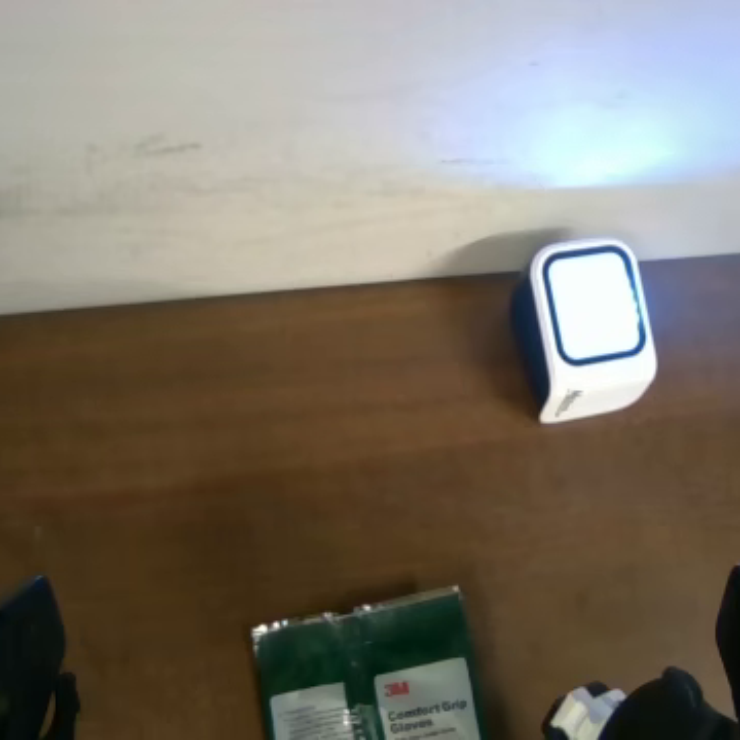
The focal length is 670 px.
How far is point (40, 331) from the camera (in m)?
0.52
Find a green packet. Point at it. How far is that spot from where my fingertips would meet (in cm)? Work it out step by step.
Where the fingertips would meet: at (390, 609), depth ≈ 9.5 cm
Green packet: at (366, 671), depth ≈ 43.8 cm
Forward = object depth - fingertip depth = 43.8 - 9.5 = 34.3 cm
Right of the fingertips ≈ -1.9 cm
Down from the fingertips ≈ 16.2 cm
Total distance = sqrt(forward^2 + right^2 + down^2) = sqrt(34.3^2 + (-1.9)^2 + 16.2^2) = 38.0 cm
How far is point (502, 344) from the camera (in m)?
0.56
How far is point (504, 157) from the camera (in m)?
0.45
